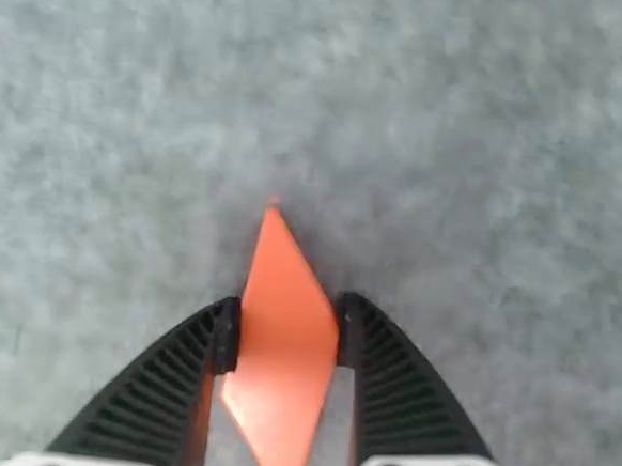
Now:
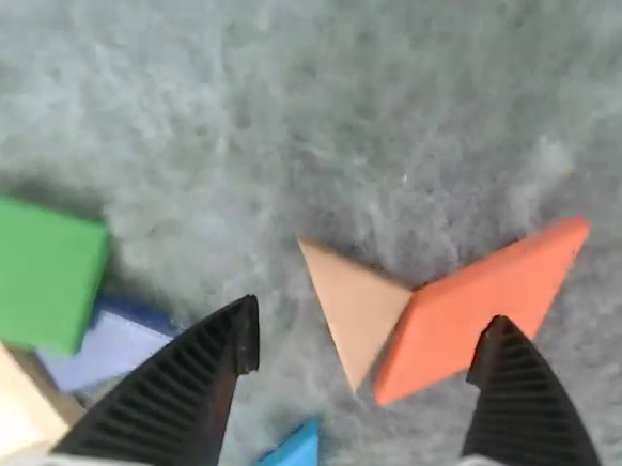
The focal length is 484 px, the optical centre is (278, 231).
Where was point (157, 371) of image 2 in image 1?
on the gripper
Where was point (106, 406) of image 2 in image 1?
on the gripper
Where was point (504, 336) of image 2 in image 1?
on the gripper
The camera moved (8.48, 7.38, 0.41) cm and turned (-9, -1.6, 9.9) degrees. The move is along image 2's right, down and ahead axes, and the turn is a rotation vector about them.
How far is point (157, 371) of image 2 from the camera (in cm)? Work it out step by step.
Match in image 1: it moves with the camera, so can't triangulate
Depth by eye: about 9.6 cm
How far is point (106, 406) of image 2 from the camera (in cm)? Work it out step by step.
Match in image 1: it moves with the camera, so can't triangulate
Depth by eye: about 8.8 cm
